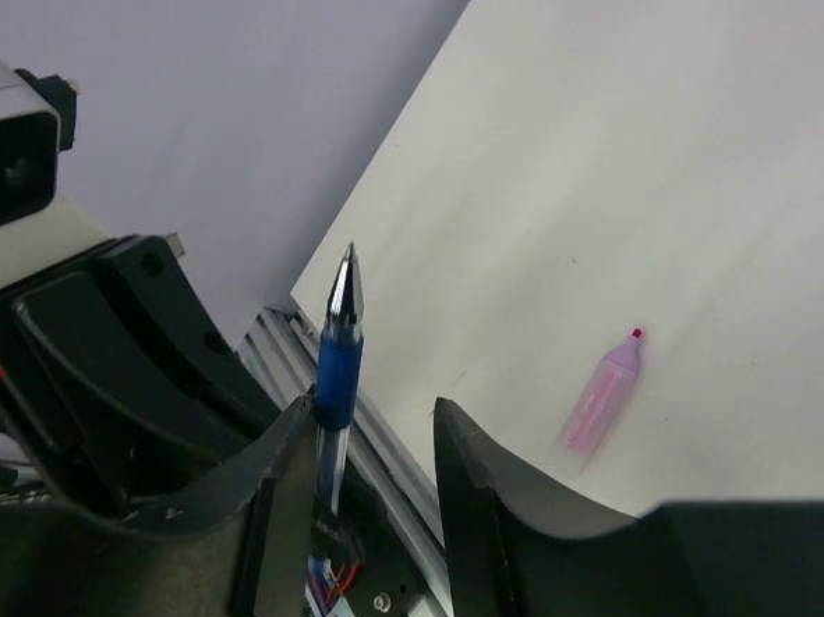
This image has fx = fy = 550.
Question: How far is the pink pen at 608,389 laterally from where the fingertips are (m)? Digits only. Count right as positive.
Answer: 0.143

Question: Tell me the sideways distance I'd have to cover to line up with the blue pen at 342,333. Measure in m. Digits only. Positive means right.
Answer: -0.008

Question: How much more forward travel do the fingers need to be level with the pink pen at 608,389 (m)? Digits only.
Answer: 0.114

